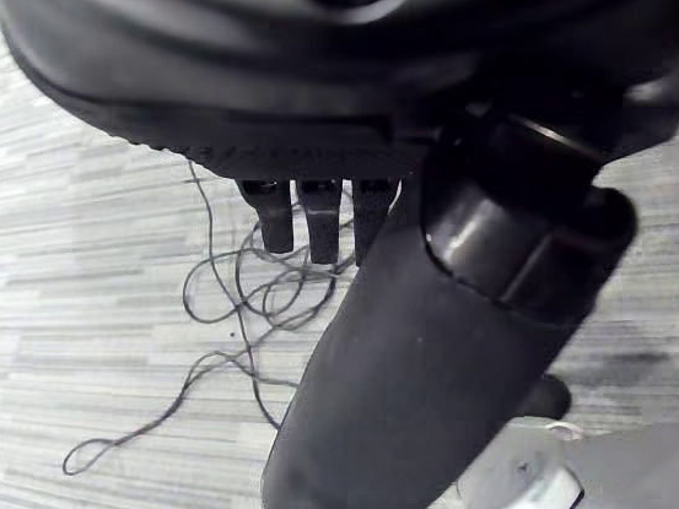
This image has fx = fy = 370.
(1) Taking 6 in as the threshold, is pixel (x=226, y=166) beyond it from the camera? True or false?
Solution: false
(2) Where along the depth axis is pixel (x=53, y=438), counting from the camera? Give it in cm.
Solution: Its depth is about 74.4 cm.
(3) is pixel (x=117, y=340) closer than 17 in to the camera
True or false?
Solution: false
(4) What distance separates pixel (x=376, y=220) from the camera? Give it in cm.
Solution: Its depth is about 11.9 cm.
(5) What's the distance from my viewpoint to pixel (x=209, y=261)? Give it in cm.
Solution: I'd estimate 76.8 cm.
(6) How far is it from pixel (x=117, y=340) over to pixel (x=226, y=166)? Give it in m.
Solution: ~0.836 m
